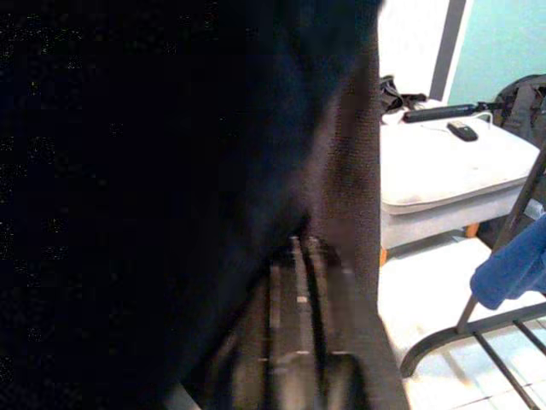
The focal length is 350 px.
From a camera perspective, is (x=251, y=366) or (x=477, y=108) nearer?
(x=251, y=366)

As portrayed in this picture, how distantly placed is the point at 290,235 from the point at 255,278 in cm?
1.4

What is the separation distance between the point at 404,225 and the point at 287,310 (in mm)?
880

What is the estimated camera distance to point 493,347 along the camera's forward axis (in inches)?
31.51

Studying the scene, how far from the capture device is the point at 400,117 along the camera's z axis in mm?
1091

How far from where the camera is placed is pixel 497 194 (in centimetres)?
90.0

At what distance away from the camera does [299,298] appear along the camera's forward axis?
0.069 meters

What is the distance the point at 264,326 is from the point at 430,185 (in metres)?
0.845

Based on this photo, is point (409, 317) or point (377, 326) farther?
point (409, 317)

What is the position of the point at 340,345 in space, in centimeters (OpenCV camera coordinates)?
(1.2, 2.6, 6.1)

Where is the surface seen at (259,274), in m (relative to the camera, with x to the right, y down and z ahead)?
(-0.003, 0.016, 0.075)

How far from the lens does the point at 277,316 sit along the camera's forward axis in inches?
2.61

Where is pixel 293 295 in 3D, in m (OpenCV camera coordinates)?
(0.004, 0.019, 0.069)

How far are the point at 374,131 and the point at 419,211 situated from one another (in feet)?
2.664

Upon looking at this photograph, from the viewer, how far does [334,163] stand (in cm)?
10.5

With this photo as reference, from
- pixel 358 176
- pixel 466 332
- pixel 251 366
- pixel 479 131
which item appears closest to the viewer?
pixel 251 366

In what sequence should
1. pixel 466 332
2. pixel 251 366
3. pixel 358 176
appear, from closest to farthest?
pixel 251 366, pixel 358 176, pixel 466 332

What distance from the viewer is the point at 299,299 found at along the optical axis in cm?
6.9

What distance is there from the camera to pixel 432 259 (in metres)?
1.059

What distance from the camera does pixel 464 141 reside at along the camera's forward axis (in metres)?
0.954

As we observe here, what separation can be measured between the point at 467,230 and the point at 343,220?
1166mm

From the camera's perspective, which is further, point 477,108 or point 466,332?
point 477,108
